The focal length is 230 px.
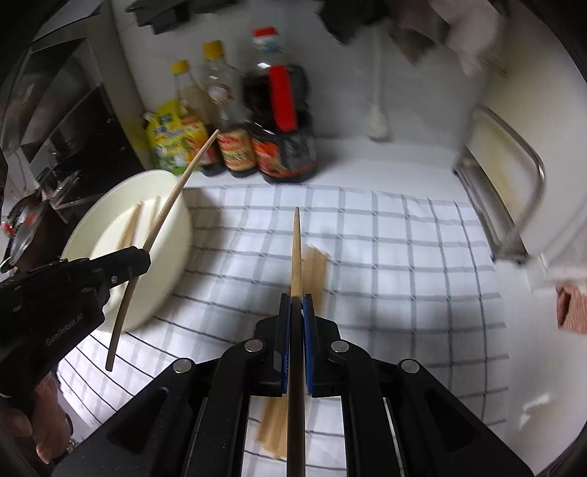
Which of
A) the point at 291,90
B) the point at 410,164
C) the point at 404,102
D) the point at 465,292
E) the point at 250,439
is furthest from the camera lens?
the point at 410,164

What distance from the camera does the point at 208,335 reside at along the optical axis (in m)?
0.235

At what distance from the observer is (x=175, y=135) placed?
390 mm

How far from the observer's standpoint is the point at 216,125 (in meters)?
0.332

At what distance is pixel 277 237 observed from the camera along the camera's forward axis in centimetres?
30.4

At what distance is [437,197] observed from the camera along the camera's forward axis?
32.2cm

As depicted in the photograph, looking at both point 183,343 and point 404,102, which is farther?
point 404,102

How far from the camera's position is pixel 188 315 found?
253 millimetres

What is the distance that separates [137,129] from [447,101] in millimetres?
620

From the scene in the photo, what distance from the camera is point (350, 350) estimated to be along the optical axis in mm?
76

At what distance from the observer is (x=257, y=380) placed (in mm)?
67

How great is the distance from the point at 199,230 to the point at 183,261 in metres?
0.072

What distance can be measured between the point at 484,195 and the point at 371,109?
249 millimetres

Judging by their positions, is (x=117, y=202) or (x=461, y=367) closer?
(x=461, y=367)

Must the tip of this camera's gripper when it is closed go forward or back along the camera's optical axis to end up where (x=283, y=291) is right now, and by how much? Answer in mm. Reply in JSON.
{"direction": "forward", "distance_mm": 130}

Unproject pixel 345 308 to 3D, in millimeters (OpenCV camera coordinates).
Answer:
(56, 63, 238)

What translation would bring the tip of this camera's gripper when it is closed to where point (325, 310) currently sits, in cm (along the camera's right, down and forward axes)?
(3.2, 2.9, 11.1)

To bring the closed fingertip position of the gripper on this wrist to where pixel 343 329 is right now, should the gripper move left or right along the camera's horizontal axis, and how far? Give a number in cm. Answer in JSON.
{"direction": "right", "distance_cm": 5.0}

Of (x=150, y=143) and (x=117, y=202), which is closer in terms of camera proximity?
(x=117, y=202)

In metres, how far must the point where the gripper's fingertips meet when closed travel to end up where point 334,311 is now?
0.120

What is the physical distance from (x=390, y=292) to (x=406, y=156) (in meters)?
0.282

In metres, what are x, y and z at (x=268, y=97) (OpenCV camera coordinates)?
(-0.038, -0.213, 0.261)

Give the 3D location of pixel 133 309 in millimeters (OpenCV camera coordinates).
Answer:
(-189, 69, 209)

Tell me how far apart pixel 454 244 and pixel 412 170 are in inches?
7.23

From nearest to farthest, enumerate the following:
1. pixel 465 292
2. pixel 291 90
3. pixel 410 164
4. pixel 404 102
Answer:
1. pixel 465 292
2. pixel 291 90
3. pixel 404 102
4. pixel 410 164

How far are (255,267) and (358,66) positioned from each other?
0.350m

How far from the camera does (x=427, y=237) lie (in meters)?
0.267
